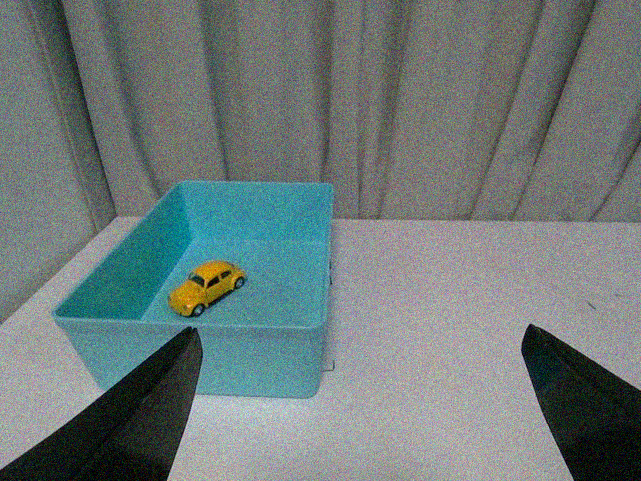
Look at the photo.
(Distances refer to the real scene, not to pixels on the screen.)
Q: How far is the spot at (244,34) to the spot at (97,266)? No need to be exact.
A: 14 in or so.
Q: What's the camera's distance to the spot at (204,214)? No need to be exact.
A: 24 in, roughly.
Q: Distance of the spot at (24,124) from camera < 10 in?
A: no
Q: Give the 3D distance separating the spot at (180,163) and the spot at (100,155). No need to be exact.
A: Somewhere around 5 in.
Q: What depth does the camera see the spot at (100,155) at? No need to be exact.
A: It's about 25 in away.
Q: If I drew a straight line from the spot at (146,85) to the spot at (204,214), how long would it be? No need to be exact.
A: Somewhere around 8 in.
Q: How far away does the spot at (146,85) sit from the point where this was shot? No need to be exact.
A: It's about 23 in away.
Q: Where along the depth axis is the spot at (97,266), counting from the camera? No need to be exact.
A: It's roughly 15 in from the lens.
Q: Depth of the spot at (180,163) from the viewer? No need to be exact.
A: It's 25 in away.
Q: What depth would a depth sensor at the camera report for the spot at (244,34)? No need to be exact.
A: Close to 21 in.
